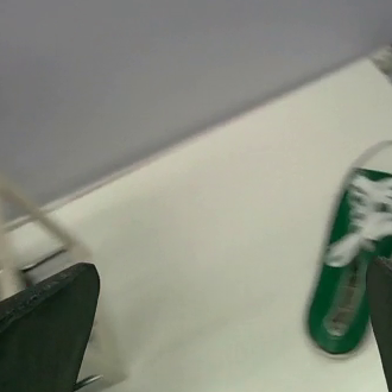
Along the approach direction, how far is the green sneaker located at (x=358, y=250) past the fingertips? Report lengths in centimeters.
About 17.7 cm
Lateral offset direction of the green sneaker located at (x=358, y=250) relative to the TCP: left or right?
Right
